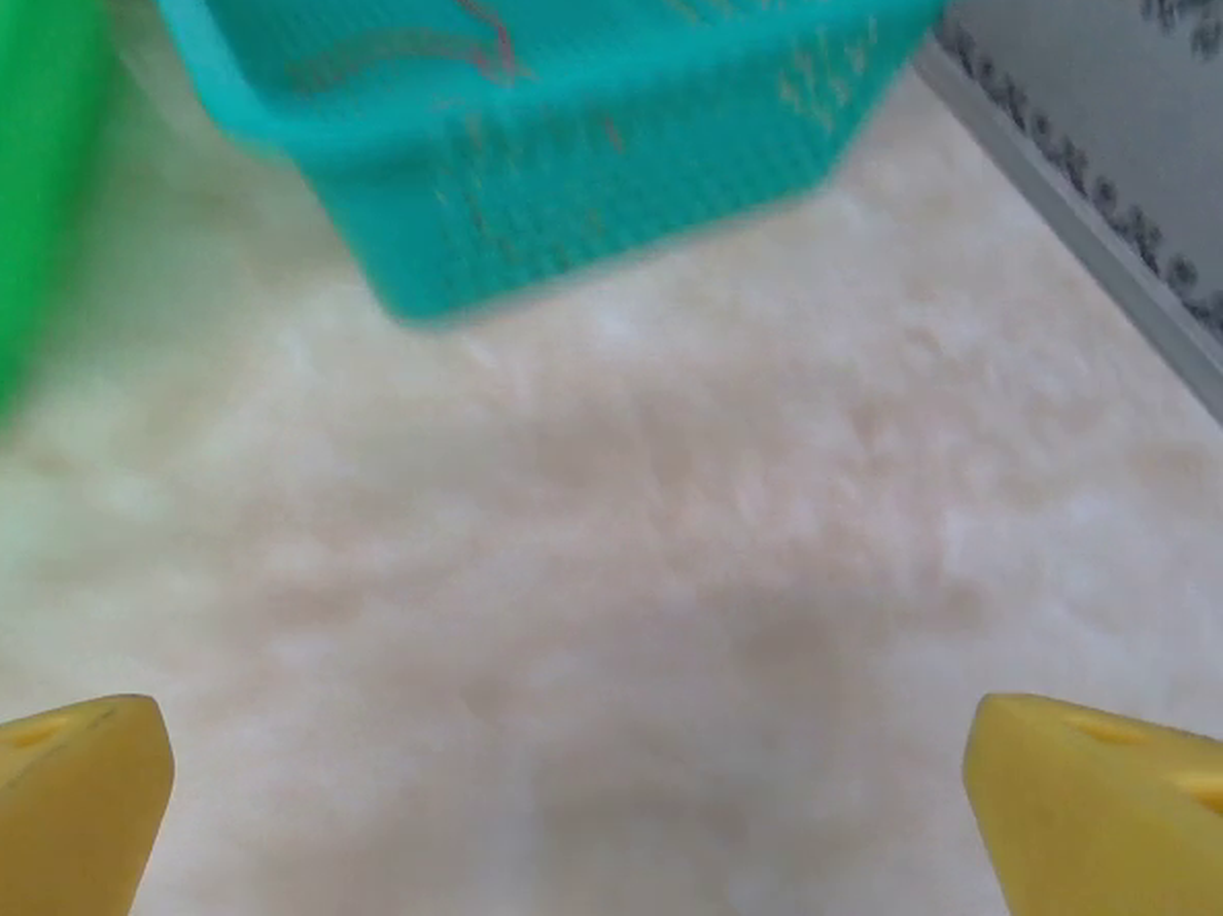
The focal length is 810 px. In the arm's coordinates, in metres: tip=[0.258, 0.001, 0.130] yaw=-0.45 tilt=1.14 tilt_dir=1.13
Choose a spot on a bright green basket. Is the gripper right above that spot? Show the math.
Bright green basket: pixel (9, 50)
Where the gripper would land: (585, 905)
Gap right in the picture ≈ -0.162 m
Gap up in the picture ≈ 0.204 m
Picture right, in the arm's axes = (cos(yaw), sin(yaw)) = (cos(-0.45), sin(-0.45)) = (0.900, -0.435)
Picture up, in the arm's axes = (-sin(yaw), cos(yaw)) = (0.435, 0.900)
Move = gap right × picture right + gap up × picture up = -0.162 × (0.900, -0.435) + 0.204 × (0.435, 0.900) = (-0.057, 0.254) m
New position = tip + move = (0.258, 0.001) + (-0.057, 0.254) = (0.201, 0.255) m
Length of the move = √((-0.057)² + 0.254²) = 0.260 m
Lined up (within 0.02 m)? 0.260 ≥ 0.02, so no
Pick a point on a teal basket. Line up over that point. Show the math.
Teal basket: pixel (699, 73)
Where the gripper would land: (585, 905)
Gap right in the picture ≈ 0.035 m
Gap up in the picture ≈ 0.175 m
Picture right, in the arm's axes = (cos(yaw), sin(yaw)) = (cos(-0.45), sin(-0.45)) = (0.900, -0.435)
Picture up, in the arm's axes = (-sin(yaw), cos(yaw)) = (0.435, 0.900)
Move = gap right × picture right + gap up × picture up = 0.035 × (0.900, -0.435) + 0.175 × (0.435, 0.900) = (0.108, 0.142) m
New position = tip + move = (0.258, 0.001) + (0.108, 0.142) = (0.366, 0.143) m
Length of the move = √(0.108² + 0.142²) = 0.178 m
Lined up before the move (within 0.02 m)? 0.178 ≥ 0.02, so no
